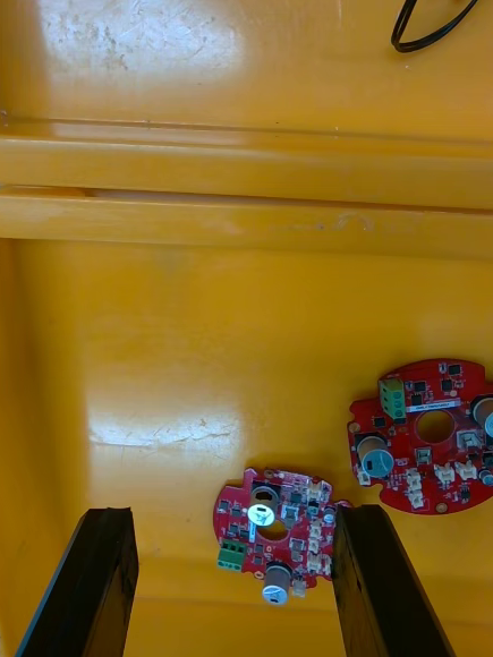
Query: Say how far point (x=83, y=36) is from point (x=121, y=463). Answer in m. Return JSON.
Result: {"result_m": 0.223}
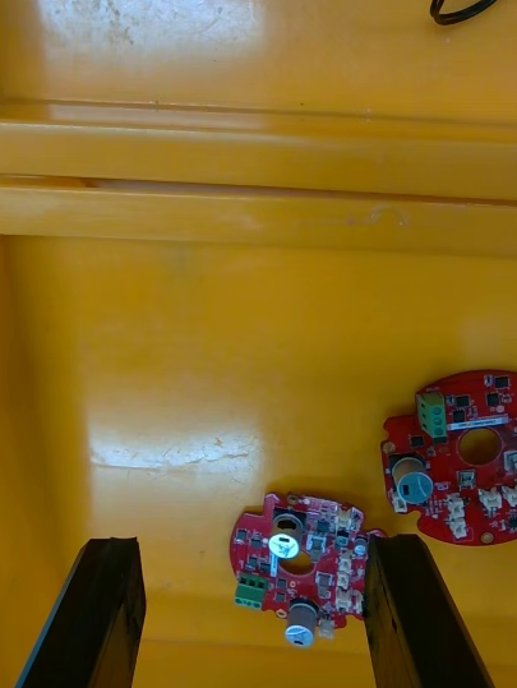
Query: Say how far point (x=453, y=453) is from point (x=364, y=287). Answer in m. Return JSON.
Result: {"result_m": 0.093}
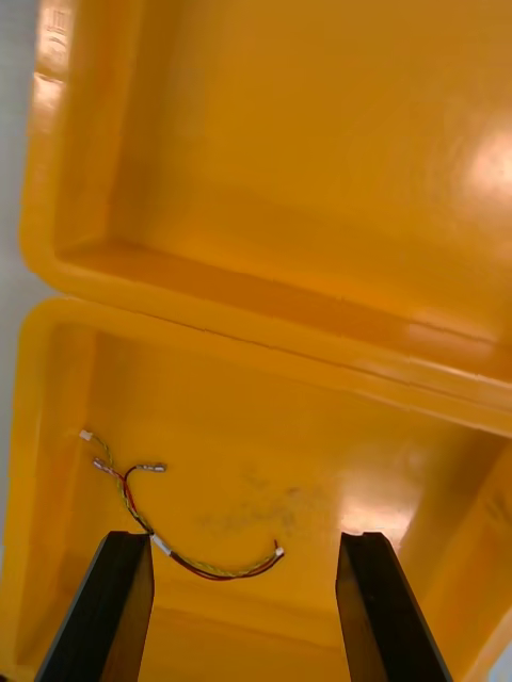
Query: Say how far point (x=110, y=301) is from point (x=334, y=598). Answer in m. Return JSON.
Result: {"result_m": 0.314}
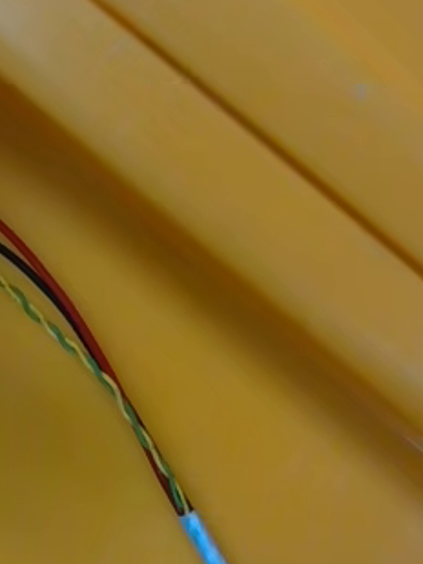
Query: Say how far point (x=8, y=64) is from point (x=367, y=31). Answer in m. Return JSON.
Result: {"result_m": 0.090}
